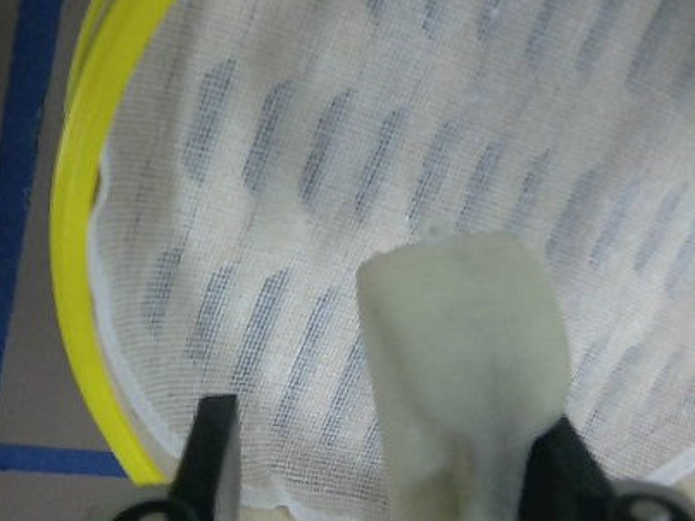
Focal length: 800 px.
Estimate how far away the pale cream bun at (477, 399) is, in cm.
14.9
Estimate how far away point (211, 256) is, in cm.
20.0
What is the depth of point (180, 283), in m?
0.200
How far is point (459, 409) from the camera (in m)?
0.142
